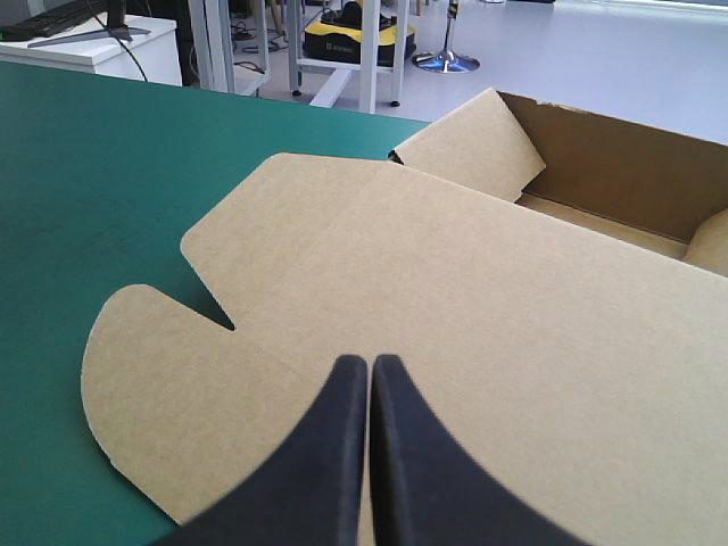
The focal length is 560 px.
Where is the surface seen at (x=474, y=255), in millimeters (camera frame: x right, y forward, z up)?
(76, 381, -6)

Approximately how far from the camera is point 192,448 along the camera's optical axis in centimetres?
32.9

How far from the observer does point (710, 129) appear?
2761 millimetres

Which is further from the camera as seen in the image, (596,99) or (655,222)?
(596,99)

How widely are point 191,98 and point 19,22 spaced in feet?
3.833

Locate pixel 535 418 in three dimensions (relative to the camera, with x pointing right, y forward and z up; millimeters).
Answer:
(94, 308, -93)

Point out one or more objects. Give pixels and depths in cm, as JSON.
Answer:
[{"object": "flat lid", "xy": [477, 295], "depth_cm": 36.1}]

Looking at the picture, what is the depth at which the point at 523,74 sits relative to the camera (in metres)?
3.365

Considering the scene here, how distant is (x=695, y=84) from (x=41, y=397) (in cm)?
378.0

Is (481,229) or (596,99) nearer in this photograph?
(481,229)

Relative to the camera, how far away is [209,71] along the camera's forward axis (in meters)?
2.152

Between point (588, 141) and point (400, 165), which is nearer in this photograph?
point (400, 165)

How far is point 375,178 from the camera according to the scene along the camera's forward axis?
0.439 meters

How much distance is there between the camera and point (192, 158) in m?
0.647

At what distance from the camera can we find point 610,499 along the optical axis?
278 millimetres

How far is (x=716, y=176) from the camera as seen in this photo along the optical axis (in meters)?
0.498

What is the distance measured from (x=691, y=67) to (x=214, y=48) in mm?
3022

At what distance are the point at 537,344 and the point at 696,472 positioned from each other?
98 millimetres
